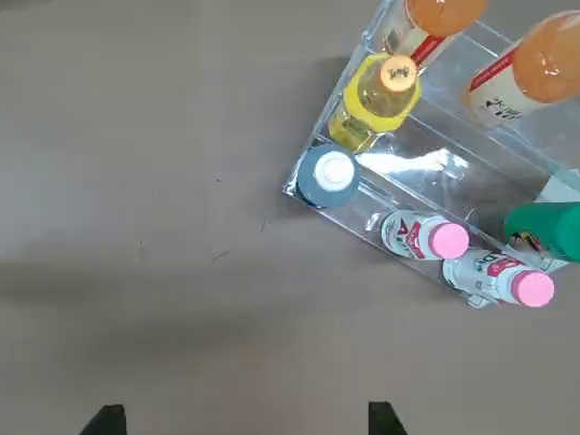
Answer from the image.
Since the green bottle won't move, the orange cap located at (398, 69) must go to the right in the image to meet it.
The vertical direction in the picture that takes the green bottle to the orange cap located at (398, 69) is up.
